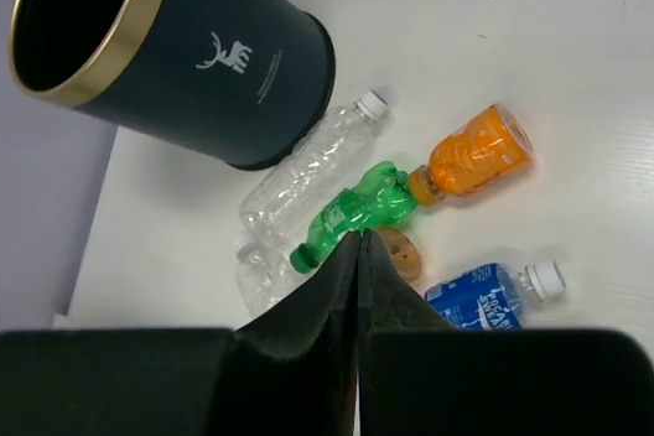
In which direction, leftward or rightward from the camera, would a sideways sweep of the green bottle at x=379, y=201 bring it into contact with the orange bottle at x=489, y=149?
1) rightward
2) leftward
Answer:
1) rightward
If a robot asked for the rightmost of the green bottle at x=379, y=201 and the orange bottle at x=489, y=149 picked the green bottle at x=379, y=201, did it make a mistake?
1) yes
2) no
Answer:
1) yes
